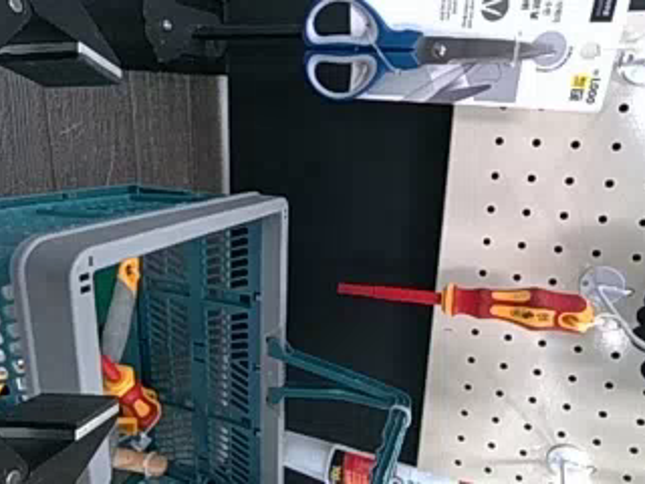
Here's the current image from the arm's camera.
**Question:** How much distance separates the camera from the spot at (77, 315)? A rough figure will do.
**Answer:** 7 in.

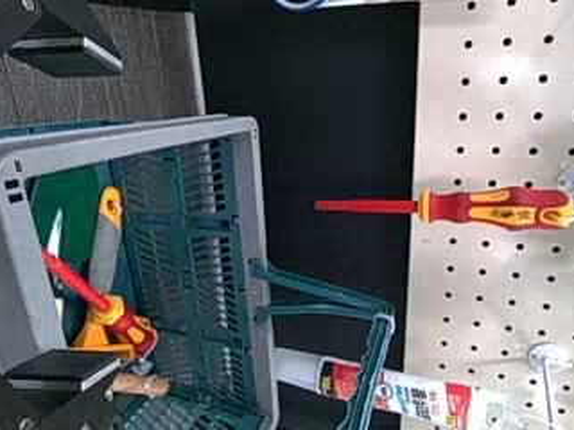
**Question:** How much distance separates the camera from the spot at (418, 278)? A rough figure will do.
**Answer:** 15 in.

